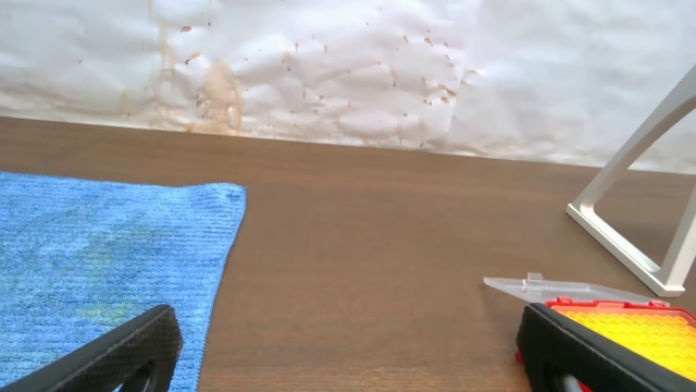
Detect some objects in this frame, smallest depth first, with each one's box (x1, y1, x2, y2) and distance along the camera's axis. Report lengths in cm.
- red and yellow box: [546, 297, 696, 381], 25.2 cm
- blue towel: [0, 172, 246, 391], 31.5 cm
- white plastic stand: [567, 66, 696, 297], 37.3 cm

